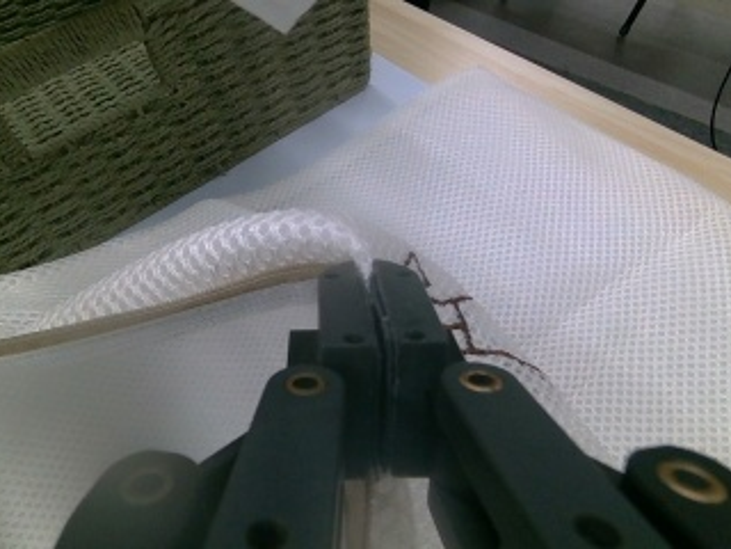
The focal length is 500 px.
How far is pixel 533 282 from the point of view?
0.868 ft

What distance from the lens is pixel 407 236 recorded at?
289mm

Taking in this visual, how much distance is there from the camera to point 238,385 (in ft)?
0.715

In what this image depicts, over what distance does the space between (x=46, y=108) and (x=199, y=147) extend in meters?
0.090

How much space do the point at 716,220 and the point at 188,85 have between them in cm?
29.9

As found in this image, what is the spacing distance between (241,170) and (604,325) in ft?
0.771

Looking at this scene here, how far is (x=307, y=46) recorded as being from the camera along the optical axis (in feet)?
1.039

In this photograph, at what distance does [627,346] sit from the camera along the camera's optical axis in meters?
0.244

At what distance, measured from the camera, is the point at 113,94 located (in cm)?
25.0

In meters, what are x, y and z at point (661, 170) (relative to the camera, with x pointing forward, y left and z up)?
(0.305, -0.172, 0.061)

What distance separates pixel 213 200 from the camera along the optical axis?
0.314m

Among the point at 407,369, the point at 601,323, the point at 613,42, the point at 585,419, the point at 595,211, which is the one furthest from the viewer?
the point at 613,42

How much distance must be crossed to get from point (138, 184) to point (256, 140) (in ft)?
0.278

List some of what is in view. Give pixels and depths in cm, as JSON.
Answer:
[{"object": "bag", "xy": [572, 229], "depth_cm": 28.2}, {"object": "basket", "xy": [69, 126], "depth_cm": 24.4}]

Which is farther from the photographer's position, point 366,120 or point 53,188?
point 366,120

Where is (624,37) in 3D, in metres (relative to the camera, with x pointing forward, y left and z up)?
(1.563, -0.777, 0.714)

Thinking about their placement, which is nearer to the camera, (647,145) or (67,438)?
(67,438)

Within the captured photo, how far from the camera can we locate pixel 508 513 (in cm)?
5.2
